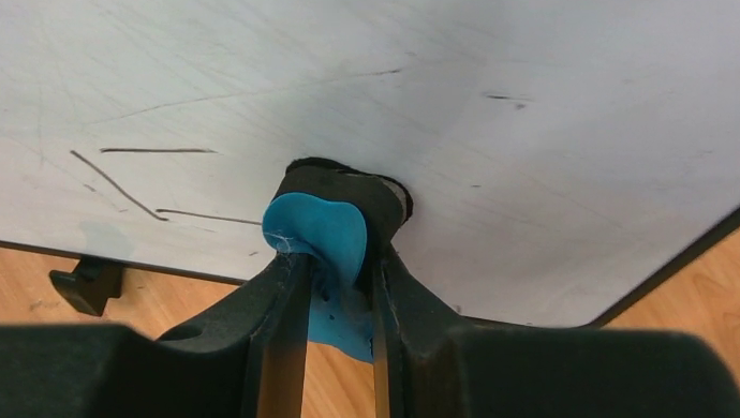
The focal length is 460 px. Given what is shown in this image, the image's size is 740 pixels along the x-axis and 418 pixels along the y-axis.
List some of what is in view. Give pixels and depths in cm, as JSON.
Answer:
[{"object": "black strokes", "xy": [153, 151], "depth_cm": 13.7}, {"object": "blue eraser", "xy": [324, 238], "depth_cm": 11.7}]

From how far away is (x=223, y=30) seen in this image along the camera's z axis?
100mm

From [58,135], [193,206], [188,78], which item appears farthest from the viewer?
[193,206]

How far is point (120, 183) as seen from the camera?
0.154m

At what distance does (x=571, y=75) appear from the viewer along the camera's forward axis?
0.097m

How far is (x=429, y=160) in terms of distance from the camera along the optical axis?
0.406 feet

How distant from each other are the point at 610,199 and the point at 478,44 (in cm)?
6.4

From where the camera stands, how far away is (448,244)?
0.158 metres

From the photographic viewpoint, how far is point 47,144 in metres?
0.141

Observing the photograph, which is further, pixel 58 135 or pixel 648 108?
pixel 58 135

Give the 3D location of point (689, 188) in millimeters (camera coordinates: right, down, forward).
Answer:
(83, -6, 120)

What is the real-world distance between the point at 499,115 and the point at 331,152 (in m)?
0.045

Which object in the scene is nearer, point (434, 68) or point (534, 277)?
point (434, 68)

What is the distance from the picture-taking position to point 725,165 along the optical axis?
112mm

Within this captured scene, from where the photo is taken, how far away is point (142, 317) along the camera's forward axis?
0.757 feet

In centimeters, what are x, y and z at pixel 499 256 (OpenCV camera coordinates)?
(4.4, 1.6, 16.0)

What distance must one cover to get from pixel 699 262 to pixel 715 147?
0.514ft

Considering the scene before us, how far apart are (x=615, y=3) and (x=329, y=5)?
54 mm
